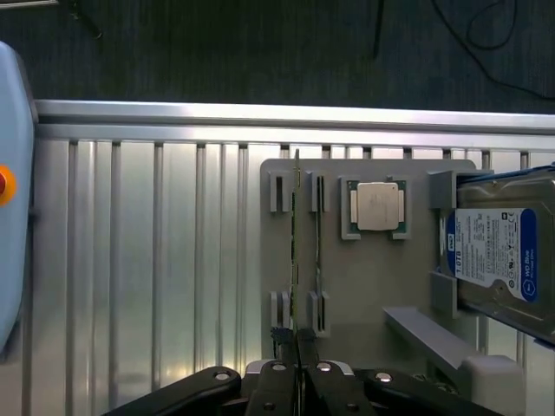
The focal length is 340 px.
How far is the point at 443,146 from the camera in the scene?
1.095ft

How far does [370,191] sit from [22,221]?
30.3cm

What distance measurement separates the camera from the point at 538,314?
8.07 inches

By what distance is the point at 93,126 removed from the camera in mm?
318

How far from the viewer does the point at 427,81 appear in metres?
1.211

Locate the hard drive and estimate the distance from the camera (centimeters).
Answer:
(499, 256), 23.9 centimeters

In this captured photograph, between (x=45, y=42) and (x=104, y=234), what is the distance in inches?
46.40

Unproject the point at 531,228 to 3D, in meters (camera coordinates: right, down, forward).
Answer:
(0.158, 0.010, 0.210)

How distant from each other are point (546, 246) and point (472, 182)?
0.280 ft

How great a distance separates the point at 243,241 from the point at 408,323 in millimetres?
162

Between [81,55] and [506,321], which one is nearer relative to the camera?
[506,321]

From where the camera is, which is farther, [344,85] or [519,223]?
[344,85]

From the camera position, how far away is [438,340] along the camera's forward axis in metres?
0.244

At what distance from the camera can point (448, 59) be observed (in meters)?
1.219

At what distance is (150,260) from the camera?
1.051 feet

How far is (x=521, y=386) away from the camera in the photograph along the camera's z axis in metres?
0.186

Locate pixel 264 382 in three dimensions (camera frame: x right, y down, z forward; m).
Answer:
(-0.004, 0.049, 0.097)

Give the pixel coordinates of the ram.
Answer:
(295,243)

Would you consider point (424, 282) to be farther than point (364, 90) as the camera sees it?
No
